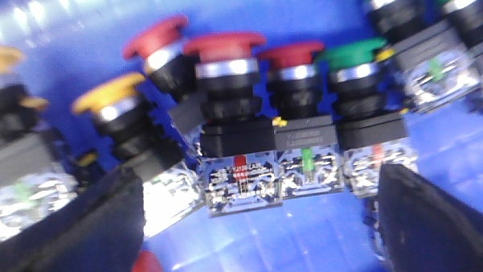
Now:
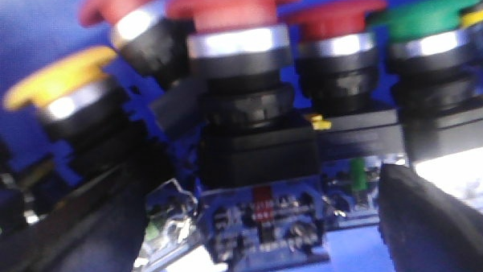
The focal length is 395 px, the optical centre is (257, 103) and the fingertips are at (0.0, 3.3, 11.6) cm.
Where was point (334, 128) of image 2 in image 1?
[290, 126]
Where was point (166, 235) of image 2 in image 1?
[177, 200]
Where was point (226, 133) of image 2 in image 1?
[217, 124]
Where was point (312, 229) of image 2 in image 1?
[271, 186]
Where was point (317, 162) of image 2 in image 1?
[276, 143]
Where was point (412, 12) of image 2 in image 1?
[341, 51]
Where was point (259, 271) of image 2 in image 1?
[237, 211]
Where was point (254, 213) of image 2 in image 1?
[234, 173]
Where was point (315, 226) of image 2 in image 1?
[273, 183]
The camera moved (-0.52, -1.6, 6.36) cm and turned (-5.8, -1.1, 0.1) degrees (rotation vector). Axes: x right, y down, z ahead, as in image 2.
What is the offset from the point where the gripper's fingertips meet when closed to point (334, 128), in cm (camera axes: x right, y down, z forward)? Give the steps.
In image 1: (290, 126)
Lens distortion: small
Corrected for the turn = (290, 126) rotated by (5.8, 1.1, -0.1) degrees = (298, 86)
Disparity in y = 86 − 128 = -42 px
Pixels from centre = 86 − 103 = -17 px
Depth = (focal length × move down − pixels from centre × move ahead) ÷ disparity = (395 × (-1.6) − (-17) × 6.36) ÷ (-42) = (-632 − (-108.12)) ÷ (-42) = -523.88 ÷ (-42) = 12.5 cm
Right of the camera = (x − centre x) × depth ÷ focal length = (334 − 257) × 12.5 ÷ 395 = 2.4 cm
Down from the camera = (y − centre y) × depth ÷ focal length = (128 − 103) × 12.5 ÷ 395 = 0.8 cm
From the fingertips = (right, down, depth) − fingertips = (2.4, 0.8, 12.5) − (0.0, 3.3, 11.6) = (2.4, -2.5, 0.9) cm
Is that point where the fingertips would close? no
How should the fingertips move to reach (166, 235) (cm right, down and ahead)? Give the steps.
In image 1: (177, 200)
Lens distortion: small
Corrected for the turn = (177, 200) rotated by (5.8, 1.1, -0.1) degrees = (186, 158)
Disparity in y = 158 − 235 = -77 px
Pixels from centre = 158 − 103 = 55 px
Depth = (focal length × move down − pixels from centre × move ahead) ÷ disparity = (395 × (-1.6) − 55 × 6.36) ÷ (-77) = (-632 − 349.8) ÷ (-77) = -981.8 ÷ (-77) = 12.8 cm
Right of the camera = (x − centre x) × depth ÷ focal length = (166 − 257) × 12.8 ÷ 395 = -2.9 cm
Down from the camera = (y − centre y) × depth ÷ focal length = (235 − 103) × 12.8 ÷ 395 = 4.3 cm
From the fingertips = (right, down, depth) − fingertips = (-2.9, 4.3, 12.8) − (0.0, 3.3, 11.6) = (-2.9, 1.0, 1.2) cm
Is that point where the fingertips would close? maybe
